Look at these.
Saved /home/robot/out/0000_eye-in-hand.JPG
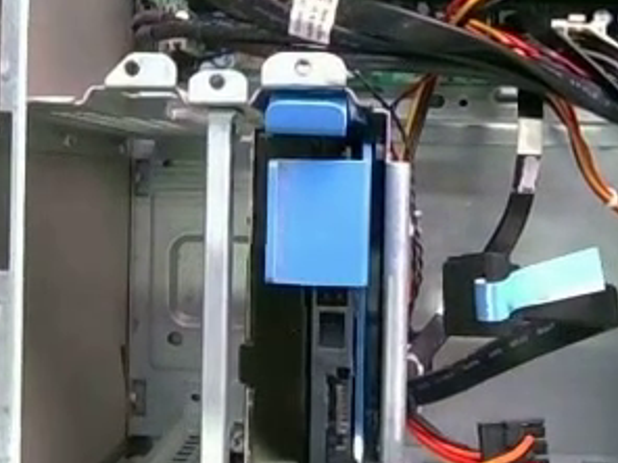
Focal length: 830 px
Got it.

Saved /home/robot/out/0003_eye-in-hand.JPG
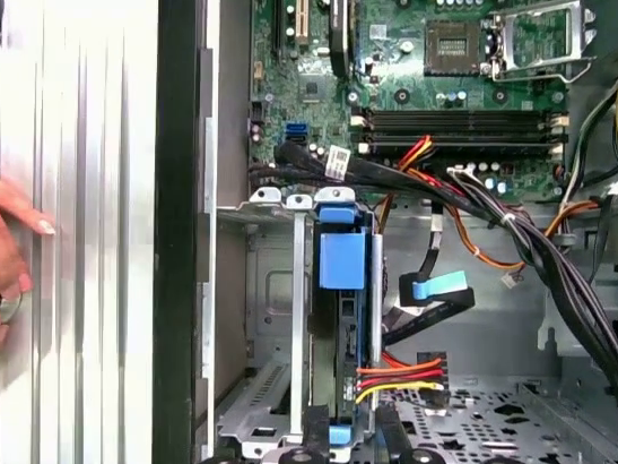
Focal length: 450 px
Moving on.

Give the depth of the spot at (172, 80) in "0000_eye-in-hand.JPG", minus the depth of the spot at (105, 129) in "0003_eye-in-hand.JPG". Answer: -0.223 m.
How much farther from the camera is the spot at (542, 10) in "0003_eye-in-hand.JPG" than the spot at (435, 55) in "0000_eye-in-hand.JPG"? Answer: 0.092 m.
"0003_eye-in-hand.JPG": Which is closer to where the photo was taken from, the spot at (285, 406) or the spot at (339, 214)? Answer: The spot at (339, 214).
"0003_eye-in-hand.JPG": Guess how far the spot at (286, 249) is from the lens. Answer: 0.369 m.
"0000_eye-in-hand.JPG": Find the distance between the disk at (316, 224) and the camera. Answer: 0.171 m.
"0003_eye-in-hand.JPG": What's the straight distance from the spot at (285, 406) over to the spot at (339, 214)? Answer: 0.128 m.
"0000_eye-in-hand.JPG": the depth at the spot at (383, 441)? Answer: 0.183 m.
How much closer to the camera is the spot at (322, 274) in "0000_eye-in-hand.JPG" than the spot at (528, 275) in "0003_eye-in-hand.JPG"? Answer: 0.178 m.
